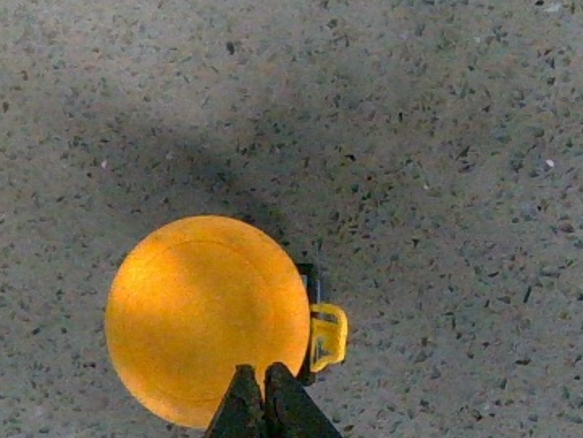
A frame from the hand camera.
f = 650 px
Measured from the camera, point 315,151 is 18.3 centimetres away.
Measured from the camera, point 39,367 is 18.7 centimetres away.
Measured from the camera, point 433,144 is 17.9 centimetres away.
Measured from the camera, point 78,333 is 18.6 centimetres away.
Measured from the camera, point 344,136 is 18.3 centimetres away.
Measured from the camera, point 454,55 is 18.2 centimetres away.
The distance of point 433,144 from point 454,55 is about 2.5 centimetres.
